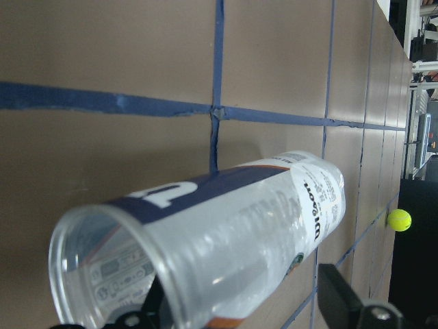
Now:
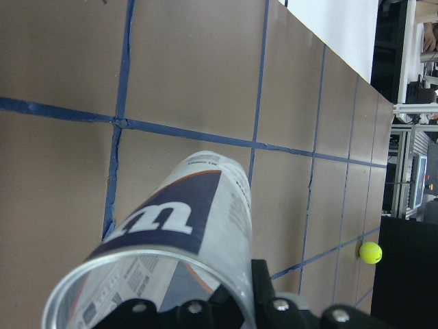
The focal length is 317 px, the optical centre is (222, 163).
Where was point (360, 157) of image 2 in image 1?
[391, 123]
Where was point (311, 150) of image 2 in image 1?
[362, 121]
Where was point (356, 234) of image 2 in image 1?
[385, 203]
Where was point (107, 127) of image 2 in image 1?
[205, 121]
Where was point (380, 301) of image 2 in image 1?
[397, 263]
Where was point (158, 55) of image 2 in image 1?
[249, 13]
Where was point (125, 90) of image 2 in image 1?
[221, 66]
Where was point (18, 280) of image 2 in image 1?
out of view
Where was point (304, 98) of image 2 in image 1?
[359, 61]
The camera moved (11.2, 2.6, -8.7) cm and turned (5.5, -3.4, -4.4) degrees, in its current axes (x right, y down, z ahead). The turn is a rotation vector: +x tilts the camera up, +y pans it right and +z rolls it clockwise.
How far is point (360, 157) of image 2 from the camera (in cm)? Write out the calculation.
Same point in image 1: (391, 123)
Lens distortion: small
Corrected for the turn = (391, 123) rotated by (-5.5, 3.4, 4.4) degrees = (416, 167)
Disparity in x = 416 - 360 = 56 px
Pixels from centre = 416 - 222 = 194 px
Depth = (focal length * move right - pixels from centre * move ahead) / disparity = (317 * 11.2 - 194 * (-8.7)) / 56 = (3550.4 - (-1687.8)) / 56 = 5238.2 / 56 = 93.5 cm
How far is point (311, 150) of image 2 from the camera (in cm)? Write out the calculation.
Same point in image 1: (362, 121)
Lens distortion: small
Corrected for the turn = (362, 121) rotated by (-5.5, 3.4, 4.4) degrees = (386, 163)
Disparity in x = 386 - 311 = 75 px
Pixels from centre = 386 - 222 = 164 px
Depth = (focal length * move right - pixels from centre * move ahead) / disparity = (317 * 11.2 - 164 * (-8.7)) / 75 = (3550.4 - (-1426.8)) / 75 = 4977.2 / 75 = 66.4 cm
